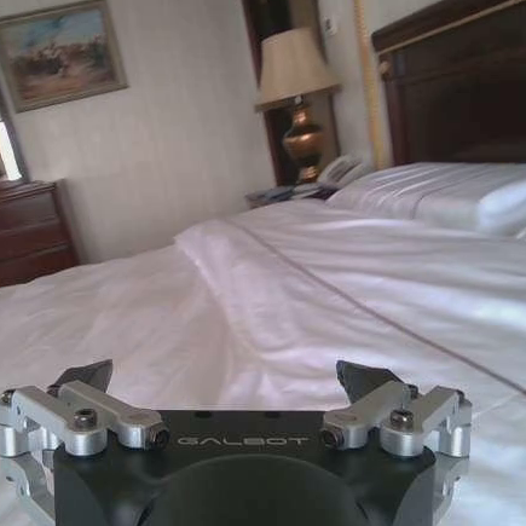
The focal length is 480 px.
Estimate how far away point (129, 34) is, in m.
3.290
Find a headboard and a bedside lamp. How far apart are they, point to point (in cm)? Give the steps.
Headboard: at (487, 70), depth ≈ 139.1 cm
Bedside lamp: at (296, 70), depth ≈ 219.4 cm
Offset in the image plane ≈ 52.0 cm
Depth offset = 219.4 − 139.1 = 80.3 cm
Distance = √(offset in the image plane² + depth offset²) = √(52.0² + 80.3²) = 95.7 cm
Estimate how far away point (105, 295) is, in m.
1.189
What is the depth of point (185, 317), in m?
0.931
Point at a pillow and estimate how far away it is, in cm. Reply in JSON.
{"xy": [490, 197], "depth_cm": 110.3}
